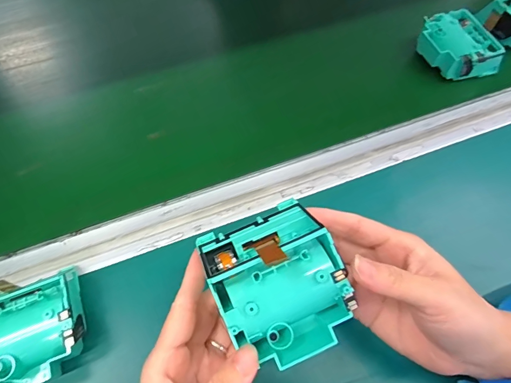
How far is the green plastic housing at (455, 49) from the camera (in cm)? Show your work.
Edge pixels: (415, 49), (505, 49)
Real size ≈ 10.2 cm
Apparent size = 505 − 415 = 90 px
Focal length ≈ 360 px
Distance = focal length × real size ÷ apparent size = 360 × 10.2 ÷ 90 = 40.8 cm
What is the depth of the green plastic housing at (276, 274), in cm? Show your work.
Edge pixels: (257, 217), (315, 355)
Real size ≈ 9.1 cm
Apparent size = √((315 − 257)² + (355 − 217)²) = 150 px
Distance = focal length × real size ÷ apparent size = 360 × 9.1 ÷ 150 = 21.8 cm
